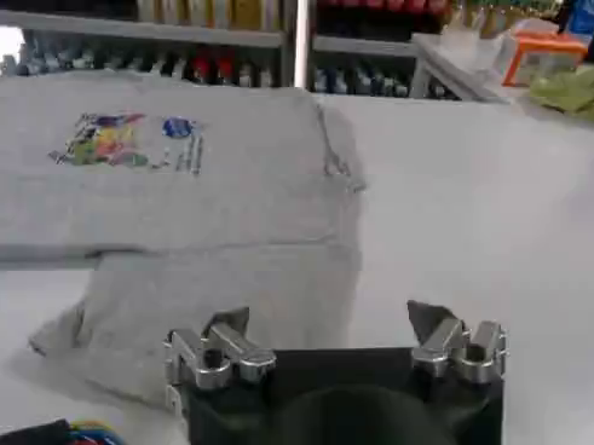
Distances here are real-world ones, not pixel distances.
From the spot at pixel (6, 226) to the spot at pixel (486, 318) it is 37.2 centimeters.
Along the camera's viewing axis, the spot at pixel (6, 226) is 32.1 centimeters out.
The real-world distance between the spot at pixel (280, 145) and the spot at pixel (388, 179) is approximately 13.6 centimeters.
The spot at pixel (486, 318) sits 28.3 centimeters from the camera.
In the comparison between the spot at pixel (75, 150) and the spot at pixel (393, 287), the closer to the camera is the spot at pixel (393, 287).
